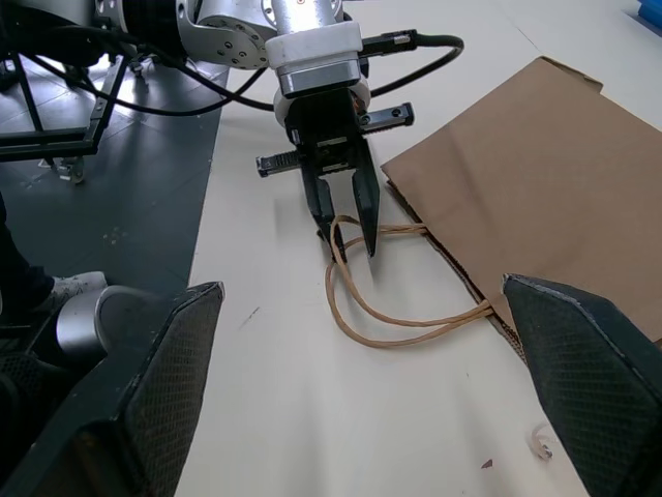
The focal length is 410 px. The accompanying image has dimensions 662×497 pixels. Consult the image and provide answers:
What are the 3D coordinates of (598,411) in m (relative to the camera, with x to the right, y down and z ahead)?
(0.046, 0.028, 0.068)

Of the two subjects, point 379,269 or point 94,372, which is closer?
point 94,372

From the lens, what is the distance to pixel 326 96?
0.772 feet

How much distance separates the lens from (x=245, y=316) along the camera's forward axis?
0.261 meters

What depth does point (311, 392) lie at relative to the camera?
0.753ft

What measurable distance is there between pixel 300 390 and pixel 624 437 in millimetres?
186

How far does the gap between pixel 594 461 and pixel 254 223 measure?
26.9 centimetres

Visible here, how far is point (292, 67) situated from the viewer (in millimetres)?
208

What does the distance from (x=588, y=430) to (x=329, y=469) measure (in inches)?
6.39

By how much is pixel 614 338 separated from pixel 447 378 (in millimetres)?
181

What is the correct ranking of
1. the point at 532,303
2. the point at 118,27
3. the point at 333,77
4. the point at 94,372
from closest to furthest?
the point at 94,372
the point at 532,303
the point at 333,77
the point at 118,27

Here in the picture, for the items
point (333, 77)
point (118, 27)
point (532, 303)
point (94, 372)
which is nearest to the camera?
point (94, 372)

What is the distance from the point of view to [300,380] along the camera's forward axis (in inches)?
9.20

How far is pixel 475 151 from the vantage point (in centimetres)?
29.4

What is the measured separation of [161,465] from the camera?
67mm

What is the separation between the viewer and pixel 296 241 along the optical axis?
30.1 cm

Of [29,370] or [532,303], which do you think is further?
[29,370]

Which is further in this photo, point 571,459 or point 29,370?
point 29,370

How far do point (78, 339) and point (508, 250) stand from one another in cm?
35.6

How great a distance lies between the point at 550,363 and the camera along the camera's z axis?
8.2 centimetres

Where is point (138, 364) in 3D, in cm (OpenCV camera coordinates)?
(-2.9, 1.8, 6.3)

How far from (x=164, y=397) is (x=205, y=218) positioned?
0.261m

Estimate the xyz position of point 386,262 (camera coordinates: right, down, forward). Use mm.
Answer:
(43, 11, 286)
